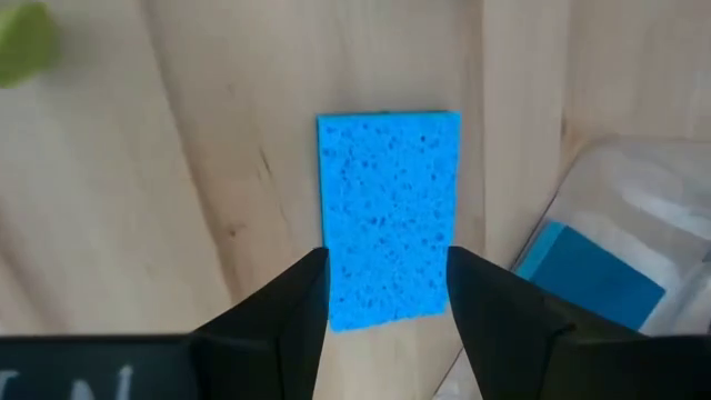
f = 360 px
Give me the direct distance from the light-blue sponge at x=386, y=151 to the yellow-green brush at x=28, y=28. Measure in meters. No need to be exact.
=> 0.14 m
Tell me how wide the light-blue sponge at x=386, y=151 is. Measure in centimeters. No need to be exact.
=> 6 cm
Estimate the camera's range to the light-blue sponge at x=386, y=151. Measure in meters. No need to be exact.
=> 0.15 m
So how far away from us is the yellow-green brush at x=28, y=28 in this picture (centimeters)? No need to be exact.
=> 12 cm
